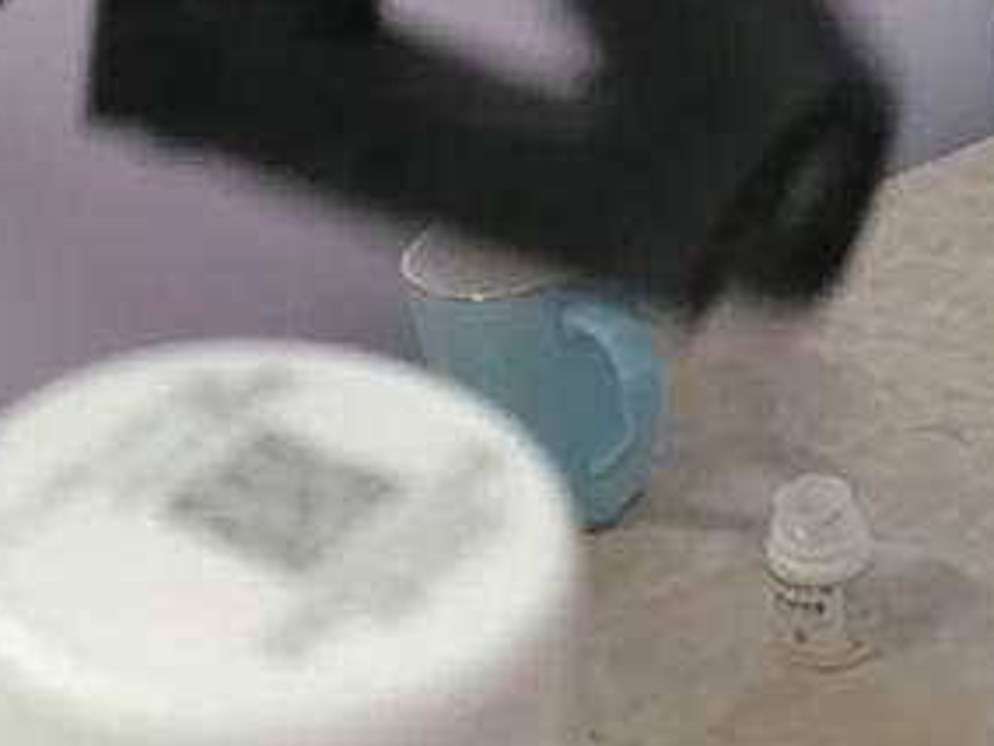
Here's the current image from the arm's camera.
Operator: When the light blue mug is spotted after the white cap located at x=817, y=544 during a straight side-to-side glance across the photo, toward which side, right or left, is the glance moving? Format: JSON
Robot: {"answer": "left"}
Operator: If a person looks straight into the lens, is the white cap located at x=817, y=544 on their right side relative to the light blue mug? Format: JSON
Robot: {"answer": "no"}
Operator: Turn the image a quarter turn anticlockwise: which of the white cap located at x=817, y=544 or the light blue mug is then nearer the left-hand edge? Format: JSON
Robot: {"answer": "the light blue mug"}
